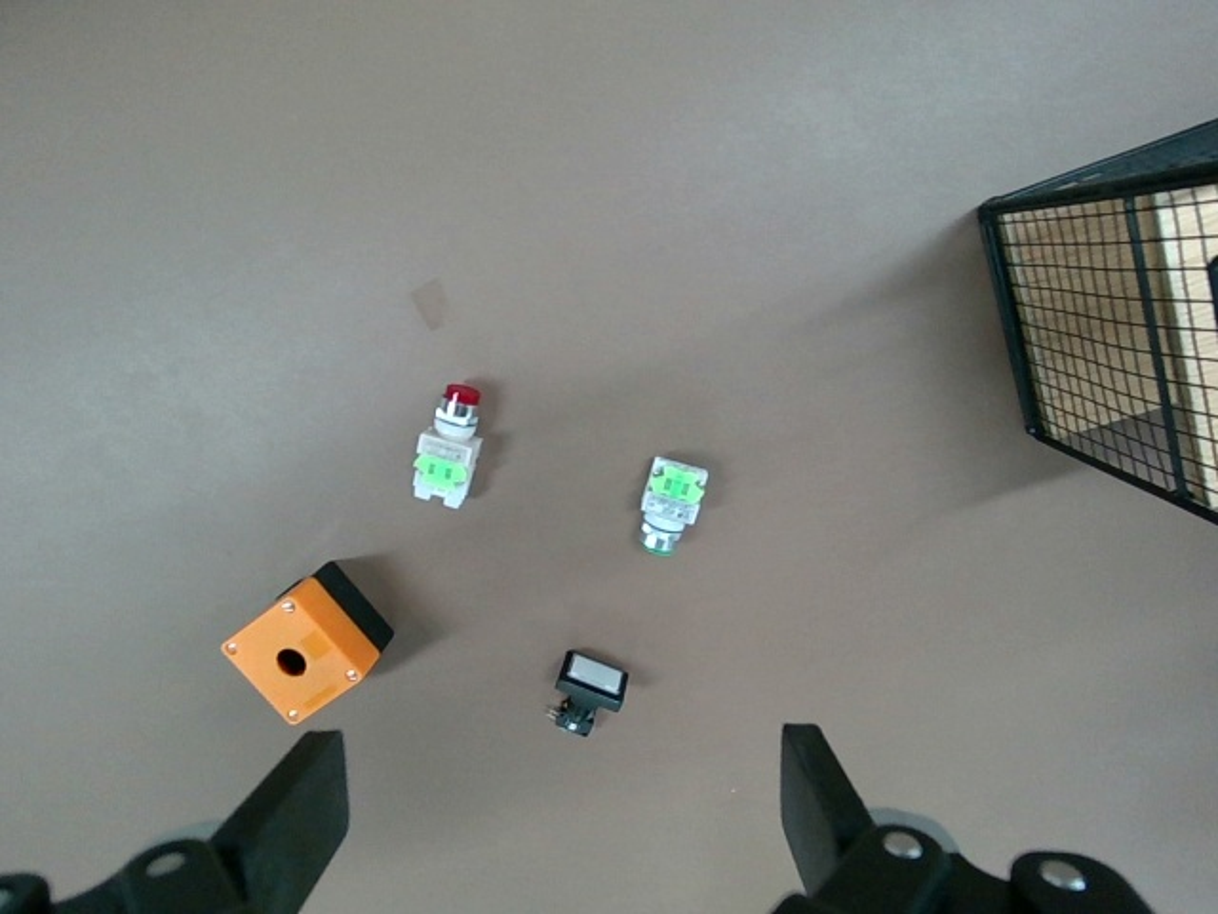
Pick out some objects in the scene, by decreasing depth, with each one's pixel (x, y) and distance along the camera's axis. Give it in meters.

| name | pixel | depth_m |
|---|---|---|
| orange box | [320, 638] | 0.500 |
| black wire mesh basket | [1104, 275] | 0.349 |

